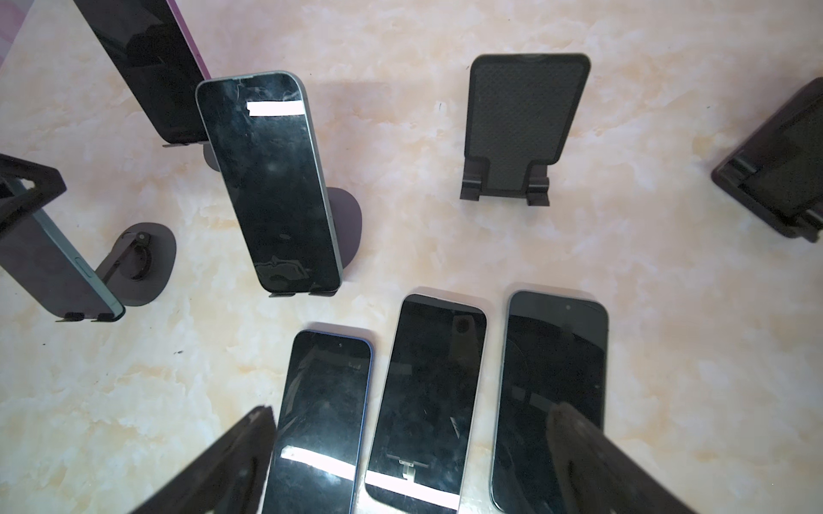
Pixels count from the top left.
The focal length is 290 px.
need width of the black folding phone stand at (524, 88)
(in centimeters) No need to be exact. Best guess: 7 centimeters.
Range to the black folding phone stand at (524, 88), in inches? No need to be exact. Maybe 7 inches.
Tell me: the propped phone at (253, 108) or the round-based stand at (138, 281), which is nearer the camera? the propped phone
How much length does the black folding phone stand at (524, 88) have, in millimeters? Estimated 98 millimeters.
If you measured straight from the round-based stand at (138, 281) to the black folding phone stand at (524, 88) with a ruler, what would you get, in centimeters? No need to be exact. The distance is about 38 centimeters.
